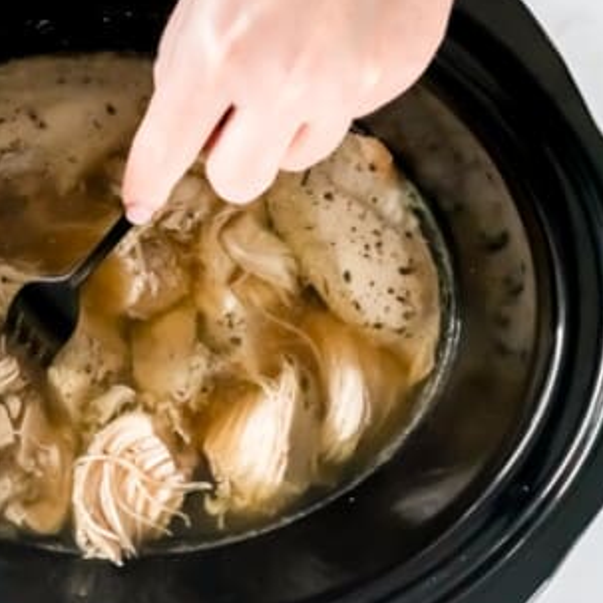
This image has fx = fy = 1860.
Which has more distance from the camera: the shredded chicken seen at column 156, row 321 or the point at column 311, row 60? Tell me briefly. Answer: The shredded chicken seen at column 156, row 321 is more distant.
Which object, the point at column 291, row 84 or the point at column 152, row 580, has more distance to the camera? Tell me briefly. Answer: The point at column 152, row 580 is deeper.
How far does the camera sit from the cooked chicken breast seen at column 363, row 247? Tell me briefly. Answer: The camera is 654mm from the cooked chicken breast seen at column 363, row 247.
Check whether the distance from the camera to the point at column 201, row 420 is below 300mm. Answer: no
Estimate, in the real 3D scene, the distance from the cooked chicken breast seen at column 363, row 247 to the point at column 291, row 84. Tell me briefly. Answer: Estimated: 157mm.
